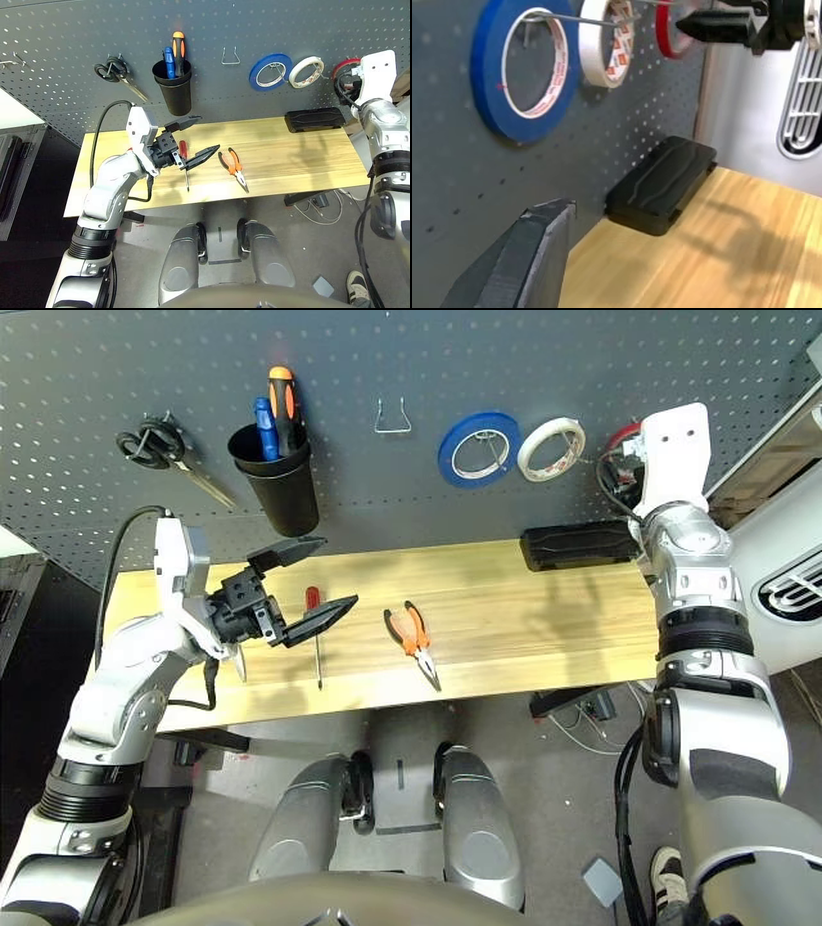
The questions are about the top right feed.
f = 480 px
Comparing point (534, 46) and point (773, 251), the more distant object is point (773, 251).
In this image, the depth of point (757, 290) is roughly 48.0 cm.
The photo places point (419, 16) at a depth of 29.5 cm.
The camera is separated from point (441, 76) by 31.7 cm.
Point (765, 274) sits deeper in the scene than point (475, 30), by 17.1 cm.
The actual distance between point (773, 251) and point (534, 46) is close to 35.3 cm.
